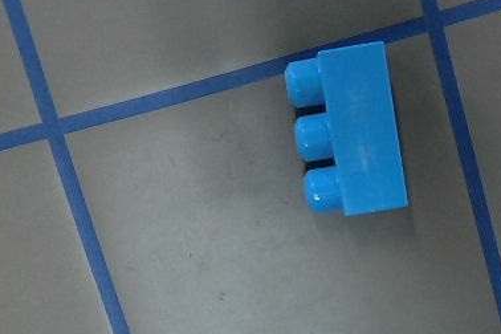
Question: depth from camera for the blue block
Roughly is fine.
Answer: From where the picture was taken, the blue block is about 35 cm away.

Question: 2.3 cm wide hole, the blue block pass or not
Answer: no

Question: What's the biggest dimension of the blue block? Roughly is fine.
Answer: From one end to the other, the blue block is roughly 9 cm.

